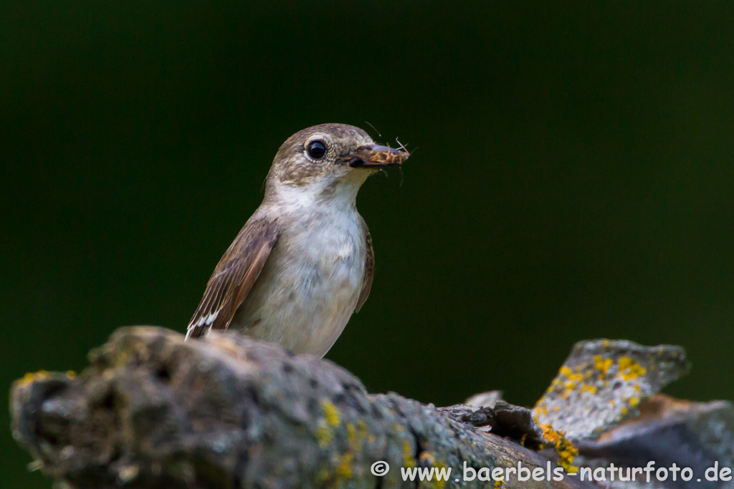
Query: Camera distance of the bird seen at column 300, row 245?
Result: 0.256 m
